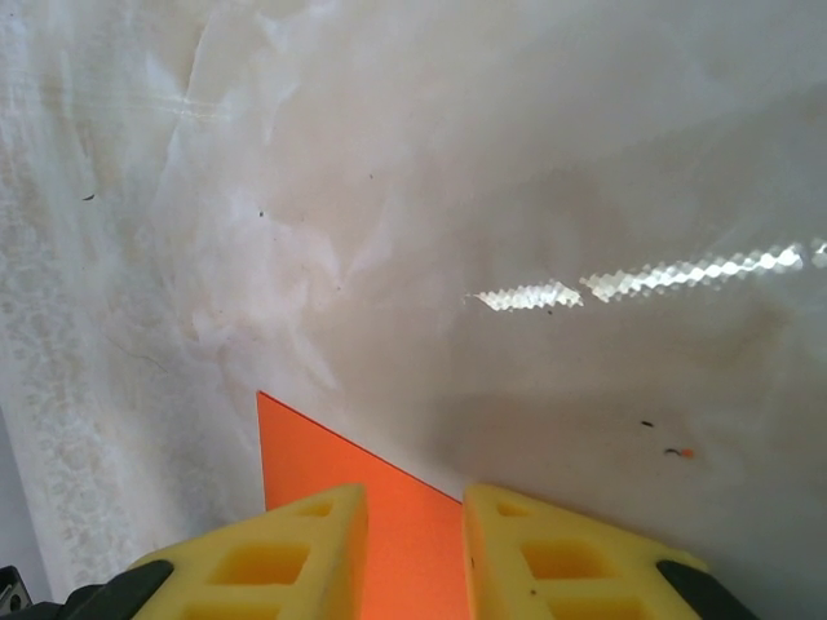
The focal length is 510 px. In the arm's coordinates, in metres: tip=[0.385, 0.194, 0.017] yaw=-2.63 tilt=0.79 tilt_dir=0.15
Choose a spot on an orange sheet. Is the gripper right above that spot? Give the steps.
Orange sheet: at (415, 578)
Where the gripper would land: (443, 491)
Error right in the image: about -0.008 m
Error up in the image: about -0.025 m
Image right, in the arm's axes = (cos(yaw), sin(yaw)) = (cos(-2.63), sin(-2.63)) = (-0.872, -0.490)
Image up, in the arm's axes = (-sin(yaw), cos(yaw)) = (0.490, -0.872)
Move = error right * image right + error up * image up = -0.008 * (-0.872, -0.490) + (-0.025) * (0.490, -0.872) = (-0.005, 0.026) m
Target = tip + move = (0.385, 0.194) + (-0.005, 0.026) = (0.380, 0.220) m
Length of the move = sqrt((-0.005)^2 + 0.026^2) = 0.026 m
Lined up (within 0.02 m)? 0.026 >= 0.02, so no
